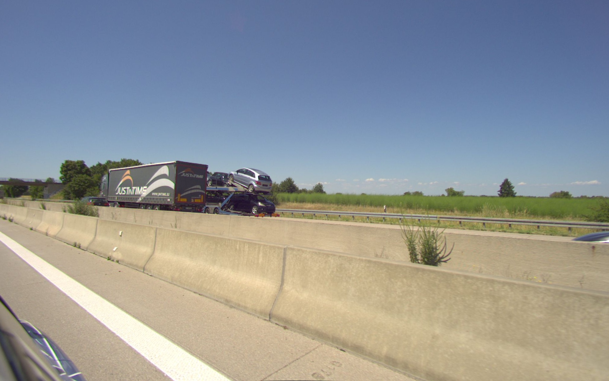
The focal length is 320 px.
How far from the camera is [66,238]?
971cm

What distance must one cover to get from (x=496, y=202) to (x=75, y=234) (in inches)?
1395

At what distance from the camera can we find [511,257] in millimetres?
4149

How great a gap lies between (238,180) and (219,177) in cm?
305

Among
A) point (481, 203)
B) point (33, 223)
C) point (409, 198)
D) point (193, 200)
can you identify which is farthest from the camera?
point (409, 198)

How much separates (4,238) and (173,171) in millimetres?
12247

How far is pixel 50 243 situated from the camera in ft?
31.8

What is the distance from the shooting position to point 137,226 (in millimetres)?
11554

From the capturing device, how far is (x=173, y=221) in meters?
10.2

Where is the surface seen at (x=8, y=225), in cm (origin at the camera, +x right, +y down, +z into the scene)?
(-1473, 177, 1599)

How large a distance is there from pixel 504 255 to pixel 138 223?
11.6 meters

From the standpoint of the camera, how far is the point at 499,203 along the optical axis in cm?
3233

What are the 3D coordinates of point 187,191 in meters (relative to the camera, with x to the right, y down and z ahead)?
(-7.52, 0.12, 21.30)

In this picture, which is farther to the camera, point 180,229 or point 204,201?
point 204,201

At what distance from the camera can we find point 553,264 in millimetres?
3856

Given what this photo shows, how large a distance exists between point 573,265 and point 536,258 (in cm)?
36

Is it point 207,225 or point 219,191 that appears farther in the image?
point 219,191

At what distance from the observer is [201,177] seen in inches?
846

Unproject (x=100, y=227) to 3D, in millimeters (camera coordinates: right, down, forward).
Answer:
(-5103, 955, 8116)

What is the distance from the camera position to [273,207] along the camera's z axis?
22938 millimetres

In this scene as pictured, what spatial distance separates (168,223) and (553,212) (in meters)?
28.0

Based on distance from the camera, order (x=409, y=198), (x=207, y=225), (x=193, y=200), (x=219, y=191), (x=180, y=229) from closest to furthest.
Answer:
1. (x=207, y=225)
2. (x=180, y=229)
3. (x=193, y=200)
4. (x=219, y=191)
5. (x=409, y=198)

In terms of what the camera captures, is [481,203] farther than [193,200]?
Yes
